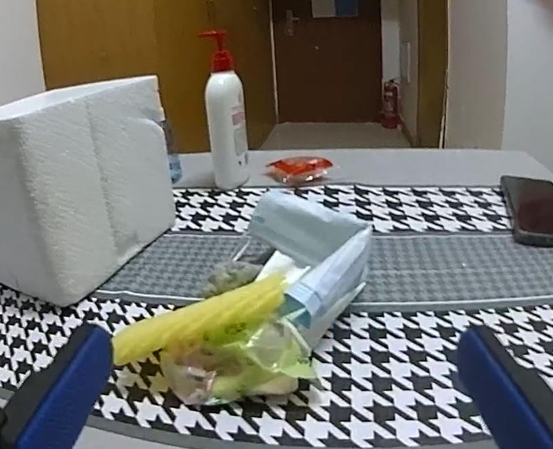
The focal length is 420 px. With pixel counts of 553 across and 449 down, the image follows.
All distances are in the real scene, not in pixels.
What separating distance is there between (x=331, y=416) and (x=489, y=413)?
141mm

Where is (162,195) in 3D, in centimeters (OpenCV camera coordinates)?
(-11.6, -2.9, 41.1)

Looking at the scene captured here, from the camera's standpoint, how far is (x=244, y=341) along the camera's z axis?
0.706ft

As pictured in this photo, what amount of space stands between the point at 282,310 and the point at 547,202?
354 millimetres

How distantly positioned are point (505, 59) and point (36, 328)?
1.47 m

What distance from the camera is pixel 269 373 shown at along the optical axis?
0.21m

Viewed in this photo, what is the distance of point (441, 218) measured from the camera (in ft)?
1.35

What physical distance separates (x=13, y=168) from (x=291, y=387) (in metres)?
0.24

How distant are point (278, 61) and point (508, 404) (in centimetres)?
405.9

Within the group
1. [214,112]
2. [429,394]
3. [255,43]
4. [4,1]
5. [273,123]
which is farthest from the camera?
[273,123]

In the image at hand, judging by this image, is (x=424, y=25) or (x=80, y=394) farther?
(x=424, y=25)

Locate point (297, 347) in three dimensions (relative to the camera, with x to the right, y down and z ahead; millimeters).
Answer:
(12, 69, 226)

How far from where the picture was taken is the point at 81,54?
4.886 ft

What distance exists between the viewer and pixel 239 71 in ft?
8.76

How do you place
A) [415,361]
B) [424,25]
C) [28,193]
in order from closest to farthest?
[415,361], [28,193], [424,25]

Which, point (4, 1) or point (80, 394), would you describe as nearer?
point (80, 394)

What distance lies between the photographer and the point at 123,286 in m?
0.34

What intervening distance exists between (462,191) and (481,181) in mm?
52

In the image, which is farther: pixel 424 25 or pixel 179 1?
pixel 424 25

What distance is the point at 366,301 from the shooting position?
303mm

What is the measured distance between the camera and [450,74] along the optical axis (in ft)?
6.25

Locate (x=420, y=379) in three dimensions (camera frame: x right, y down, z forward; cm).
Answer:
(8.6, 9.5, 22.7)

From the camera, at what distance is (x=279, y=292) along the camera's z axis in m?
0.22
